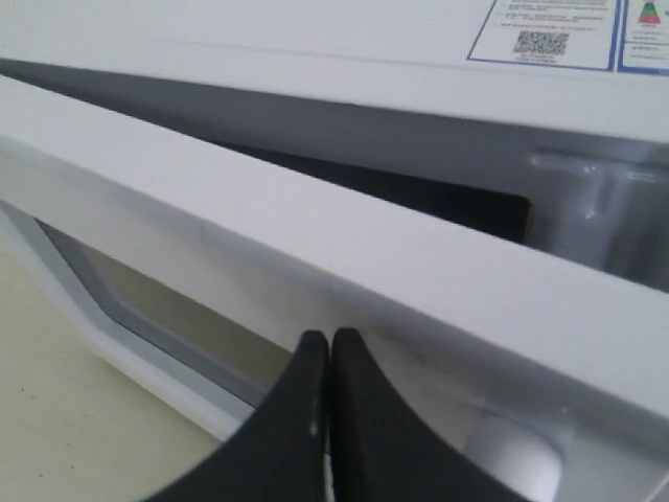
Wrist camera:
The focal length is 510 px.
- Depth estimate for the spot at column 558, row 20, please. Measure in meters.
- Around 0.190 m.
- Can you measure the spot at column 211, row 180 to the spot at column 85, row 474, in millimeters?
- Around 307 mm.
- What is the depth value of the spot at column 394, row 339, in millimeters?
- Around 116 mm.
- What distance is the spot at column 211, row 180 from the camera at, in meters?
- Around 0.143 m.
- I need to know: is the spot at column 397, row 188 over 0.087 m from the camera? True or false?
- True.
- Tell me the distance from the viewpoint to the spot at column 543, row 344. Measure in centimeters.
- Around 9.6 cm.
